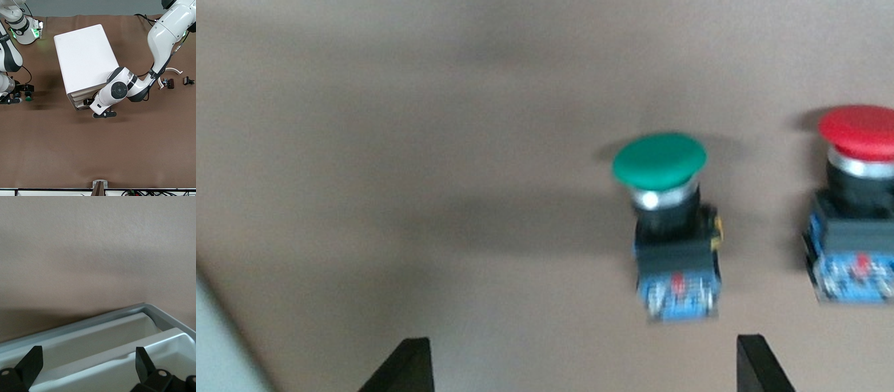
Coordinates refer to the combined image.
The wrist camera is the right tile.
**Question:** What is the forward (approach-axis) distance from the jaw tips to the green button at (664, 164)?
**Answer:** 3.9 cm.

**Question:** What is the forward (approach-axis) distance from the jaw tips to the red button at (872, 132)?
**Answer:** 2.6 cm.

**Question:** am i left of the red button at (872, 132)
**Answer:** Yes.

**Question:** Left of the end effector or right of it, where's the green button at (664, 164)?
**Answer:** Right.

